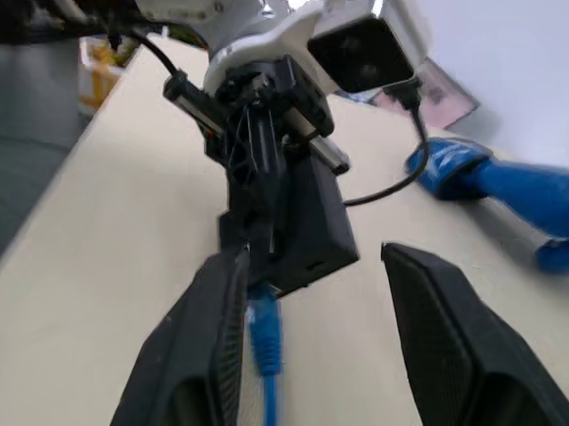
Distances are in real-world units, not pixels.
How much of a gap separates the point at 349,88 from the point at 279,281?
0.102m

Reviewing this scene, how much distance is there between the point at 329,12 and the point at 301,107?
4.2 cm

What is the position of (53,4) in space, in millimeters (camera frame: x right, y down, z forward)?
(-143, -130, 238)

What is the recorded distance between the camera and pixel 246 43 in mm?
195

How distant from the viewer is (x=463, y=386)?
61mm

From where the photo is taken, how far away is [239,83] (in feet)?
0.636

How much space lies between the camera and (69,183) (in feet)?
0.930

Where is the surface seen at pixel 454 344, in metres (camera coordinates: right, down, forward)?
(0.028, 0.022, 0.064)

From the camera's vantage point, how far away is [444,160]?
50.9 cm

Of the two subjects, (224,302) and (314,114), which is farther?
(314,114)

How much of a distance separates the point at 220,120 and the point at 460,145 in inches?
16.28

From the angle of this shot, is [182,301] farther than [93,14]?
No

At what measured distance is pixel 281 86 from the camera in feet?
0.593

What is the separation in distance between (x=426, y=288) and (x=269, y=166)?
10.1cm

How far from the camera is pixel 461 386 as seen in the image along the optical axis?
0.062 metres

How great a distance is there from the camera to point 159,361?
0.061 metres
